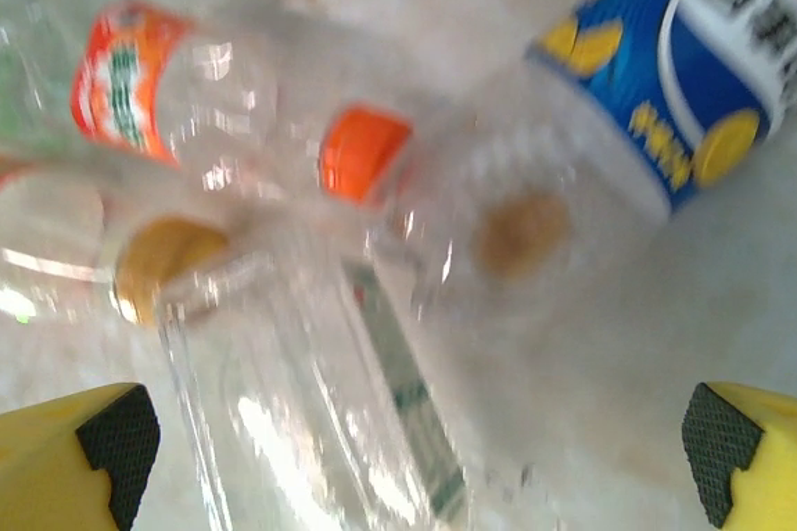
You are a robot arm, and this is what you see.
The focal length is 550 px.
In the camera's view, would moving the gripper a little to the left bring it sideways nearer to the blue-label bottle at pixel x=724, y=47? No
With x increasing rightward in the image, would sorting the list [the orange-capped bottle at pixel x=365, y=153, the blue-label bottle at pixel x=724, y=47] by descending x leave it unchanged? No
